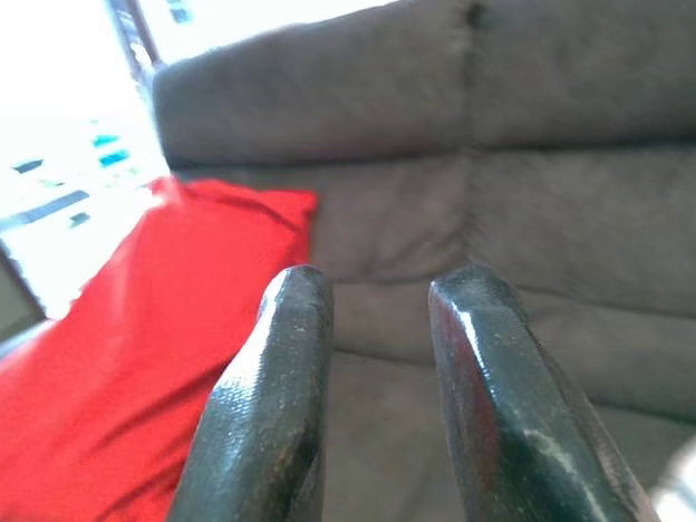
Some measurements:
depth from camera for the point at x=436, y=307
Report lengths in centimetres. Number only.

9.3

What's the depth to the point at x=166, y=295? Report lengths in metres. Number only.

0.706

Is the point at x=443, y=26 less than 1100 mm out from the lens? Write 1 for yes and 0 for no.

1

